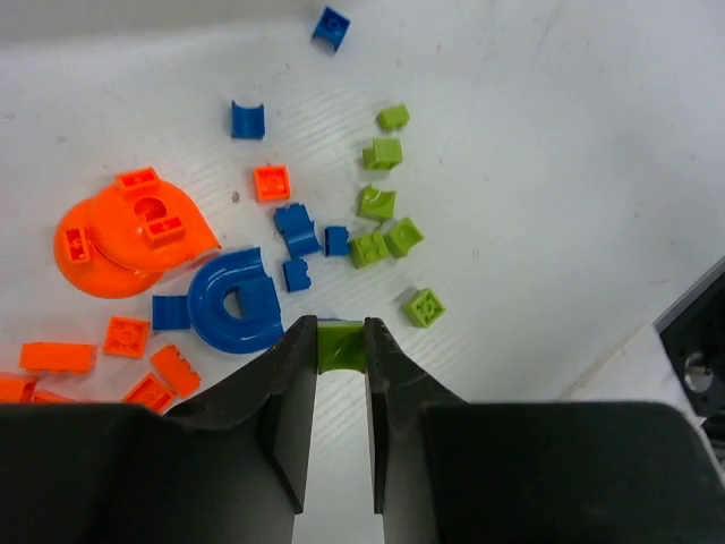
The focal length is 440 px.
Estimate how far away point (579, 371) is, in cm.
29.2
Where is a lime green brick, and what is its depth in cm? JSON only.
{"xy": [424, 308], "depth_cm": 24.0}
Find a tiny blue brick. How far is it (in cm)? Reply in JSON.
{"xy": [333, 25], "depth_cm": 24.3}
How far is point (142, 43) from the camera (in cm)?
21.1
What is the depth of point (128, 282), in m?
0.19
